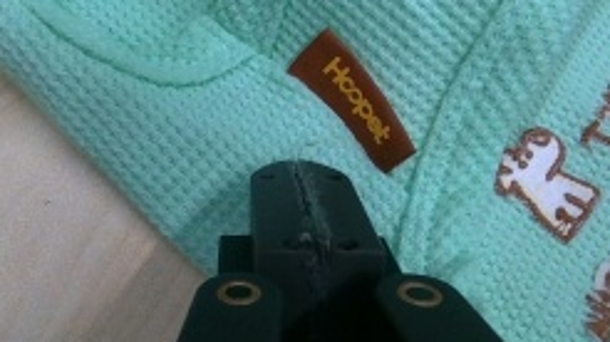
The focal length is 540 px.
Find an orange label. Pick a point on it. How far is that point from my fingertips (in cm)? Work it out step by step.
Where the fingertips would meet: at (296, 204), depth ~ 11.2 cm
Orange label: at (326, 68), depth ~ 10.9 cm
Forward = object depth - fingertip depth = 10.9 - 11.2 = -0.3 cm
Right of the fingertips ~ 0.6 cm
Down from the fingertips ~ -2.8 cm
Straight-line distance = sqrt(forward**2 + right**2 + down**2) = sqrt((-0.3)**2 + 0.6**2 + (-2.8)**2) = 2.9 cm
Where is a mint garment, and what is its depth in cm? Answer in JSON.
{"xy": [544, 6], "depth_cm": 11.4}
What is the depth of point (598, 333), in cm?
10.3
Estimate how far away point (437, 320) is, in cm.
6.6
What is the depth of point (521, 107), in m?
0.10
